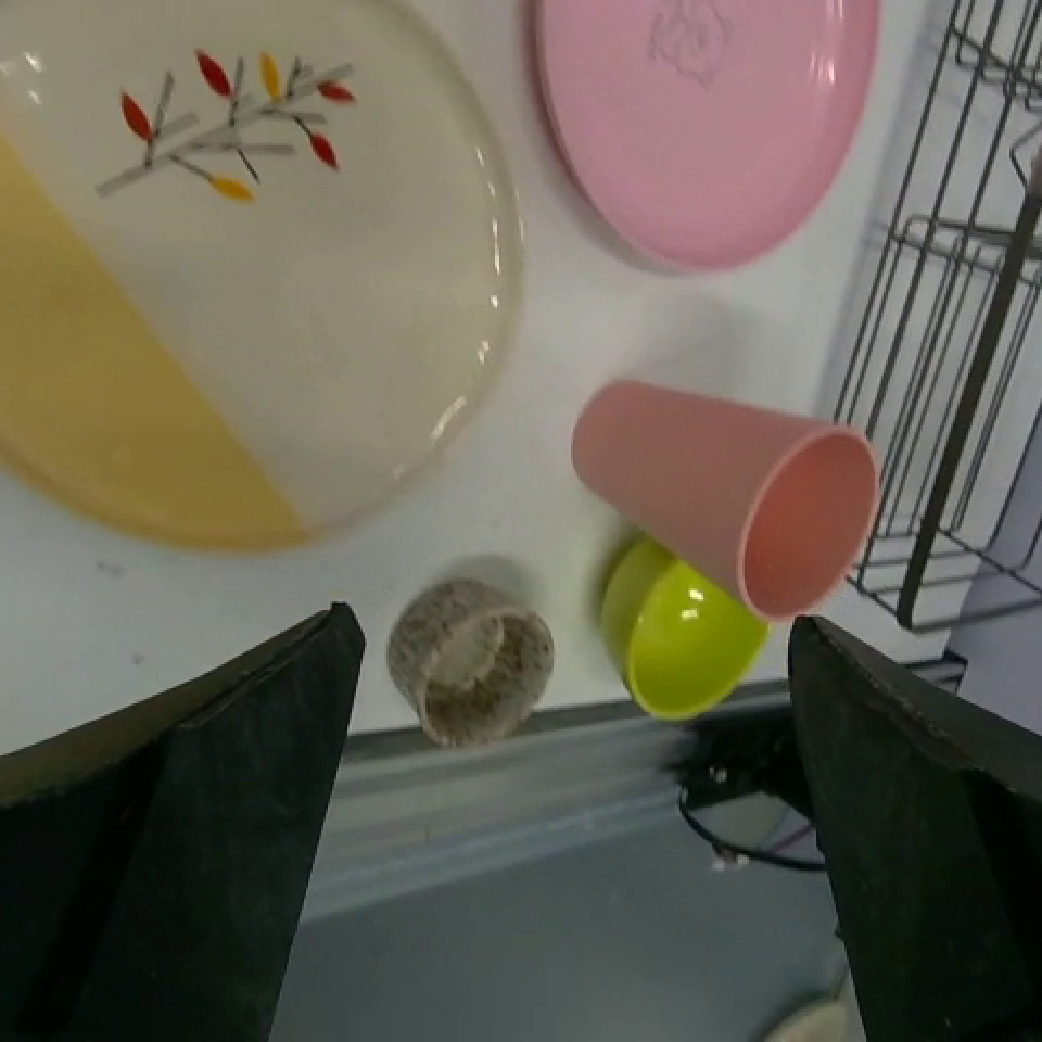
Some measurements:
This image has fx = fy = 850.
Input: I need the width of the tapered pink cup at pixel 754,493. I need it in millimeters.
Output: 71
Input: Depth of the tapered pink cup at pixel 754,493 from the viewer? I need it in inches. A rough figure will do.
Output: 13
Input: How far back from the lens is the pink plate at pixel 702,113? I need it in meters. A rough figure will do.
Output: 0.39
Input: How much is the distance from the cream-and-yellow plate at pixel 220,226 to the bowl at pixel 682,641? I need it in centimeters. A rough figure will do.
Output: 32
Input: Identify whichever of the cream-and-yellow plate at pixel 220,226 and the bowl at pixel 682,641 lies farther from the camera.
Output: bowl
